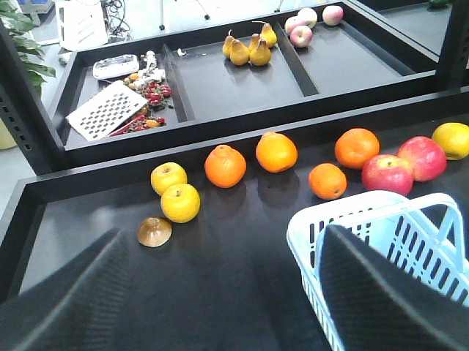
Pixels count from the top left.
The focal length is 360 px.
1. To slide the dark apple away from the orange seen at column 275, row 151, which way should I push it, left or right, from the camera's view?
Right.
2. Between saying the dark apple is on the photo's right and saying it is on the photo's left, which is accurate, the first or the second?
The first.
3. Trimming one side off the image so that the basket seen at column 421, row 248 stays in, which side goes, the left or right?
Left.
